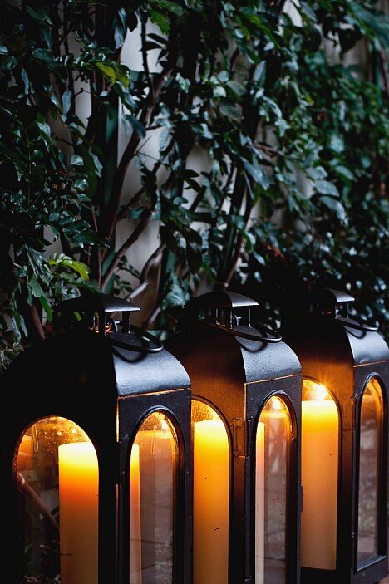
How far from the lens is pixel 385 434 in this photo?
409 centimetres

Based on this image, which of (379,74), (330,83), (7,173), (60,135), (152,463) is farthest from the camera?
(379,74)

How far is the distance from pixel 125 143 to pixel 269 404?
1675 millimetres

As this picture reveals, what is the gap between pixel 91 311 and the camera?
297cm

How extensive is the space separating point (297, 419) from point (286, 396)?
0.38ft

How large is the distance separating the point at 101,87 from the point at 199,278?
1.17 m

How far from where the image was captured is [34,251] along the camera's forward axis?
3.49 meters

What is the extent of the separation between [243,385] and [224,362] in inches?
4.1

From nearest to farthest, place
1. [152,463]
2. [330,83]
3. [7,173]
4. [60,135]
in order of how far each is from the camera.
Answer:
[152,463], [7,173], [60,135], [330,83]

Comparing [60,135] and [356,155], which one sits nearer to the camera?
[60,135]

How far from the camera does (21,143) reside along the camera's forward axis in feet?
11.7

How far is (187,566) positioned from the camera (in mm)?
2997

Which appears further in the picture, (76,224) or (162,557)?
(76,224)

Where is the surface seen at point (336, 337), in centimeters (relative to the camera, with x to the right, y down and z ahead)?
(53, 17, 386)

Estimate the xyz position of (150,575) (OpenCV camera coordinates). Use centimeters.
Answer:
(-13, 80, 289)

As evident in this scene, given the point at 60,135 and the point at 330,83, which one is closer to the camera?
the point at 60,135

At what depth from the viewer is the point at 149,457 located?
2.91 m

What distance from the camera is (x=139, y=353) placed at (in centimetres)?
288

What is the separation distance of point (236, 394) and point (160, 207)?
130 cm

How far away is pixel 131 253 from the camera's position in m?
4.63

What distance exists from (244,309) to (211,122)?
127 cm

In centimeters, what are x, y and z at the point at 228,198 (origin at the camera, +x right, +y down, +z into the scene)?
(17, -46, 513)

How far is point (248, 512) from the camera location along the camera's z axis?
3.27m
